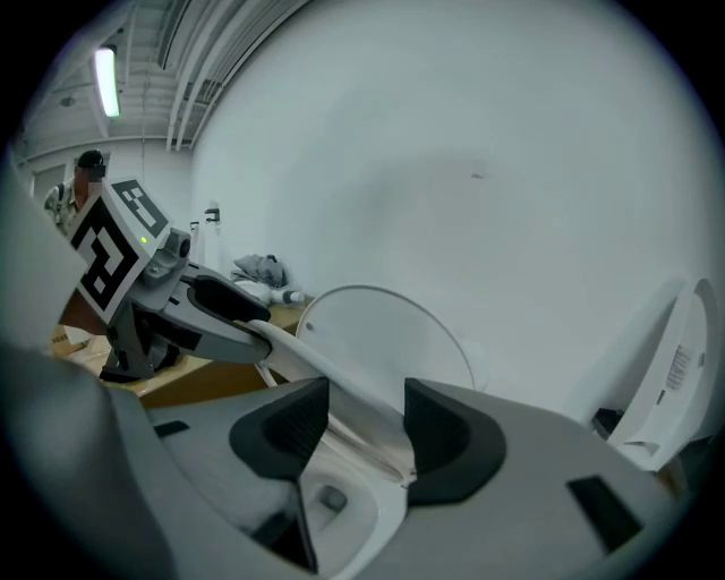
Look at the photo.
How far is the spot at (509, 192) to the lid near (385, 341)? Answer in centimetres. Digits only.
38.9
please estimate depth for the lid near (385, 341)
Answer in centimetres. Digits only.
23.8
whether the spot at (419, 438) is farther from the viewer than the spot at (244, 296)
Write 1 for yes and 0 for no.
0
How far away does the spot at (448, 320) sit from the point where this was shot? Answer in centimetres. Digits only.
40.0
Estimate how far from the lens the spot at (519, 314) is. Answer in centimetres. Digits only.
30.6
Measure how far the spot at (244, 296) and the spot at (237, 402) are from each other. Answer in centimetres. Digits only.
14.7
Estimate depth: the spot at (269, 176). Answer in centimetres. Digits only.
63.8
